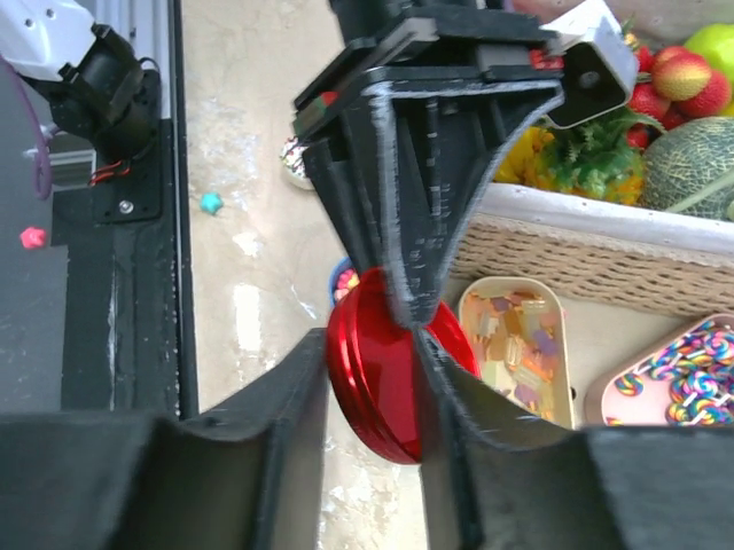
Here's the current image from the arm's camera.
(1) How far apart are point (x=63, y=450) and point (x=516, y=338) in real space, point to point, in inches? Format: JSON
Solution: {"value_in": 17.8}
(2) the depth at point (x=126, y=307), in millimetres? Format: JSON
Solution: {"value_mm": 458}
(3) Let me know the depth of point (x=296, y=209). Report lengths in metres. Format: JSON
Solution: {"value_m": 0.504}
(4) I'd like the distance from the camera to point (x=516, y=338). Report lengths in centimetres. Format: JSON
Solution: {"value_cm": 45.1}
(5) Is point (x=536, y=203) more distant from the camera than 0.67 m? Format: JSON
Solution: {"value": false}
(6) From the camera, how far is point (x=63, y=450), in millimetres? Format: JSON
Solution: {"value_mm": 32}
